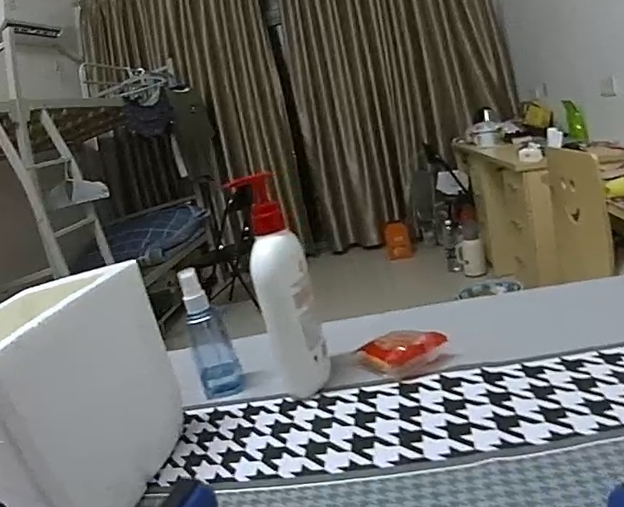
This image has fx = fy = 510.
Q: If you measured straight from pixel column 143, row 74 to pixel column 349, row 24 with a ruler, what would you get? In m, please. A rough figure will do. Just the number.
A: 1.6
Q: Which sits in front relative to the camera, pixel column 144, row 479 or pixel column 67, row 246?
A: pixel column 144, row 479
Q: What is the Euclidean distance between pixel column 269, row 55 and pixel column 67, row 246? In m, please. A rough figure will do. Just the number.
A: 2.1
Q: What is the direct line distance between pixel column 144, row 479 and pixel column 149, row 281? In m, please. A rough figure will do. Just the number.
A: 2.7
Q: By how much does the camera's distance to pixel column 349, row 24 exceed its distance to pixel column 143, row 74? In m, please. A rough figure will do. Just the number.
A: 0.5
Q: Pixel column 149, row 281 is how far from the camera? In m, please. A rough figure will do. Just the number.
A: 2.9
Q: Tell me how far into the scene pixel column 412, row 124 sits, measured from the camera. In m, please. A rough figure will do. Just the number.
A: 3.7
